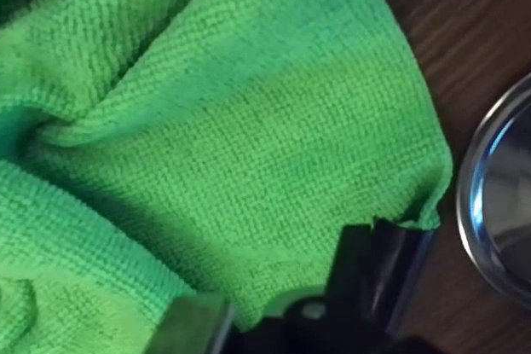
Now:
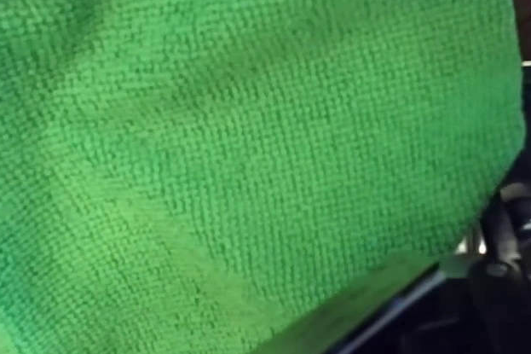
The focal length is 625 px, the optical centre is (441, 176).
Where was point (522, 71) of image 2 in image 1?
moved
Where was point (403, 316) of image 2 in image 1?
on the gripper
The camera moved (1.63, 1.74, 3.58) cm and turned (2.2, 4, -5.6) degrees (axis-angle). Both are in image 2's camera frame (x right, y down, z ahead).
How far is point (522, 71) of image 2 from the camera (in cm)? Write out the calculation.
In image 1: it moved, so can't triangulate
Depth by eye ≈ 16.0 cm
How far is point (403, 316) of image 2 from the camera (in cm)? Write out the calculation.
In image 1: it moves with the camera, so can't triangulate
Depth by eye ≈ 11.3 cm
